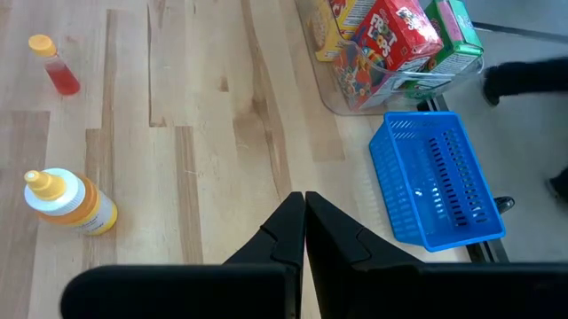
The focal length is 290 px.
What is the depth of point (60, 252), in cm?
24.0
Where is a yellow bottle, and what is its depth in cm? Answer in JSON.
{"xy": [72, 205], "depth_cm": 18.0}
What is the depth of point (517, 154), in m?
1.427
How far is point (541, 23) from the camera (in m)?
1.927
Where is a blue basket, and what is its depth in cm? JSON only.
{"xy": [445, 217], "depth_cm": 36.3}
